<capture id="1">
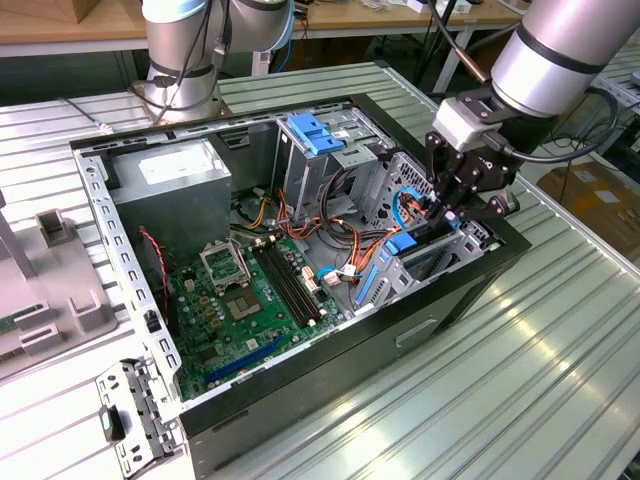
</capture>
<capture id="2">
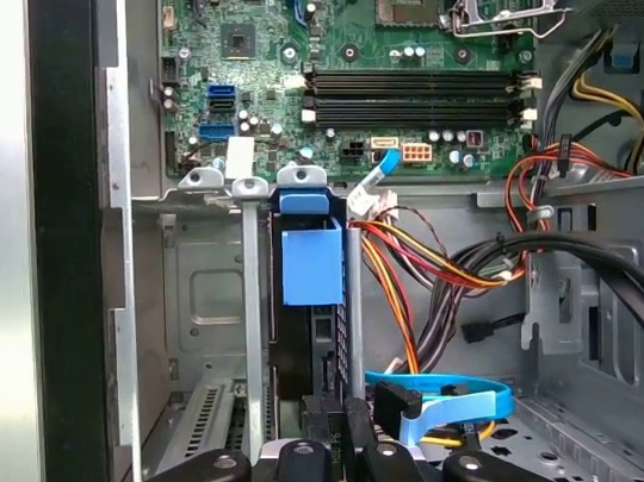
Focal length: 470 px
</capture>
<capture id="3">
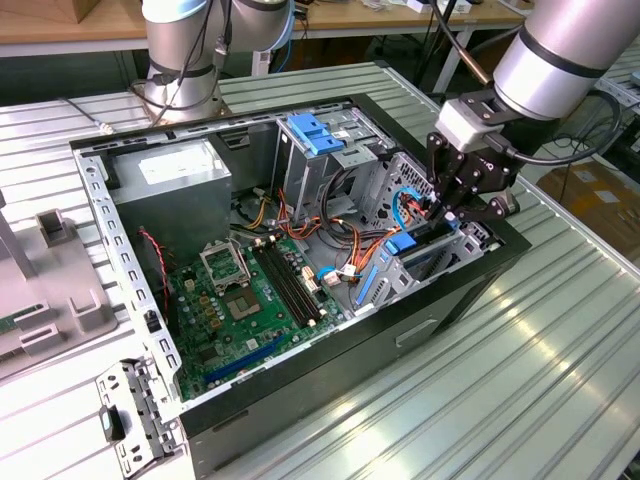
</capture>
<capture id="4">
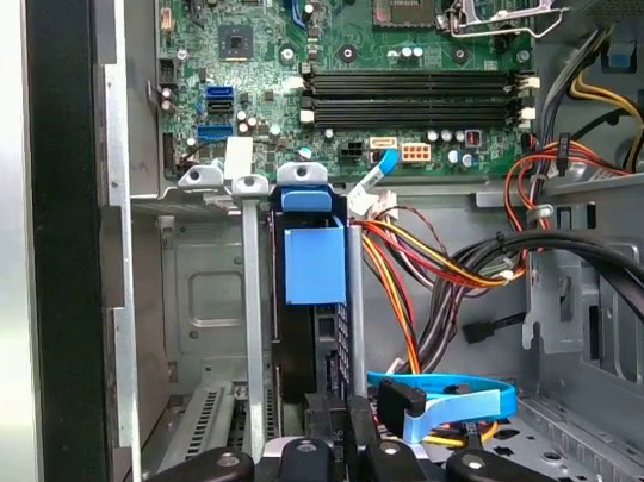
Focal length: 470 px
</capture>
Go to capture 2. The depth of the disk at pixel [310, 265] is 16.5cm.
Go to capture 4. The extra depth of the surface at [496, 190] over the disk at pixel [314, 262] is 16.4cm.
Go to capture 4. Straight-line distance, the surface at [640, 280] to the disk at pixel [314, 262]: 16.5cm.
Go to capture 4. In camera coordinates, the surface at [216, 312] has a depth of 31.6cm.
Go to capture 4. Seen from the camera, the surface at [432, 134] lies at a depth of 30.5cm.
